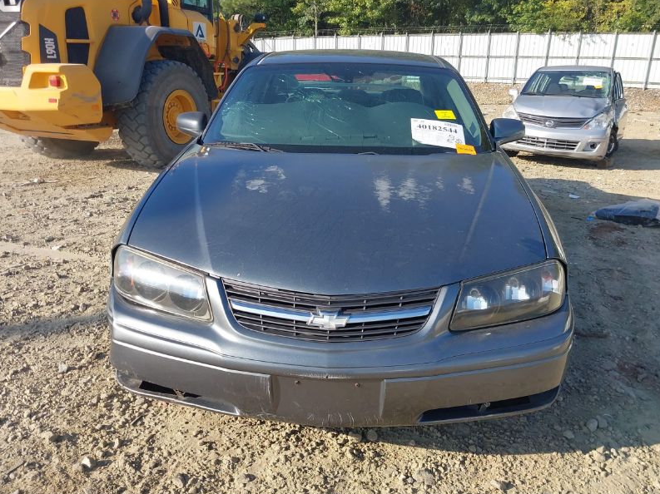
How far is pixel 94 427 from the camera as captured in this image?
227cm

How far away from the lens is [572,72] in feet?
29.7

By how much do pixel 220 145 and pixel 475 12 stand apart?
34491 mm

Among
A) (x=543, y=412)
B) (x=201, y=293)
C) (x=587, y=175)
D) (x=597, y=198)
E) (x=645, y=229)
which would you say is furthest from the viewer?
(x=587, y=175)

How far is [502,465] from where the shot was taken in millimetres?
2144

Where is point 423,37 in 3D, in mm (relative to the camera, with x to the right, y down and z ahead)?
(4327, -9764, 24831)

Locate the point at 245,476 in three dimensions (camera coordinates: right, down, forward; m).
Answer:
(-0.32, 0.88, 2.04)

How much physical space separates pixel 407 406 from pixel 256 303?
2.07 ft

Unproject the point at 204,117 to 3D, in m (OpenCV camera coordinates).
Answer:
(-0.78, -0.80, 3.29)

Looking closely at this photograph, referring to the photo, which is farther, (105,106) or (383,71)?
(105,106)

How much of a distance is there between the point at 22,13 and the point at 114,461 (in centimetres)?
499

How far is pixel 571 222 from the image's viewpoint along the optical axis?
5.18m

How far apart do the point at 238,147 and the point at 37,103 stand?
3.35 metres

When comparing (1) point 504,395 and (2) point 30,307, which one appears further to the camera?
(2) point 30,307

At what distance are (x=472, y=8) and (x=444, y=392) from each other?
35.9 meters

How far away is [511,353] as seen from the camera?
1862mm

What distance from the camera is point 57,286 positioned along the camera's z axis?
3.52 metres

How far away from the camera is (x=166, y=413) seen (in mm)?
2376

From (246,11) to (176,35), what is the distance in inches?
1156

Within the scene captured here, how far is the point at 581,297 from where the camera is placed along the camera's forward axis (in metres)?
3.60

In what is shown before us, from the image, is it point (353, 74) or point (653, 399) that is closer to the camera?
point (653, 399)

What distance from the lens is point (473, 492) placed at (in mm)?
2012

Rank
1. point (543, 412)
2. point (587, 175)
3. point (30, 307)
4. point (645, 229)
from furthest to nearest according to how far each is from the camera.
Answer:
point (587, 175) > point (645, 229) > point (30, 307) > point (543, 412)
